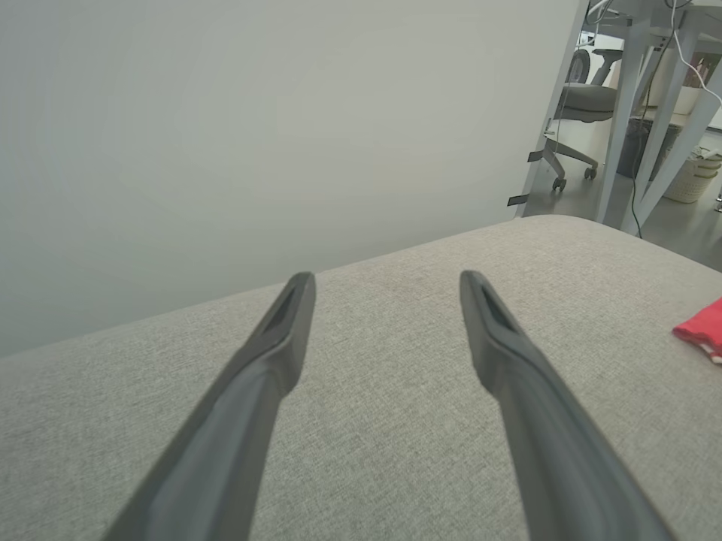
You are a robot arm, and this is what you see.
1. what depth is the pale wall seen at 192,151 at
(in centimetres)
41.4 cm
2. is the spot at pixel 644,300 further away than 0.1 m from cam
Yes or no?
yes
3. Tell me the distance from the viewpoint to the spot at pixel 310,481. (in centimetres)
16.8 cm
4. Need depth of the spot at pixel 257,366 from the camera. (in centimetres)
7.5 cm
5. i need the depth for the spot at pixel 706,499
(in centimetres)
16.9 cm
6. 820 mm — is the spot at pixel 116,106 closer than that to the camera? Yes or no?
yes
